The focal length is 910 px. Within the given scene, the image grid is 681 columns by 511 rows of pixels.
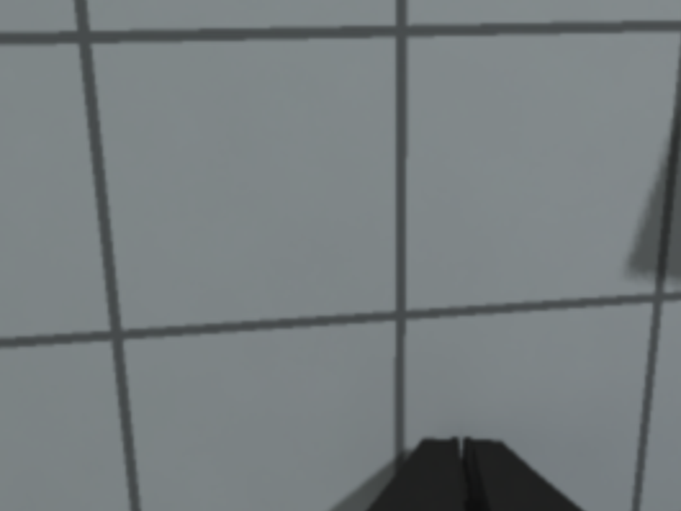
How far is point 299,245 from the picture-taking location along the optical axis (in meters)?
0.120

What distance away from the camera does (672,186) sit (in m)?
0.124

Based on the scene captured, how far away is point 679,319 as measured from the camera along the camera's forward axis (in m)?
0.131

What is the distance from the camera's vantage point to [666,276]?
0.422ft

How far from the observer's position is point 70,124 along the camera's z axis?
11.1 cm
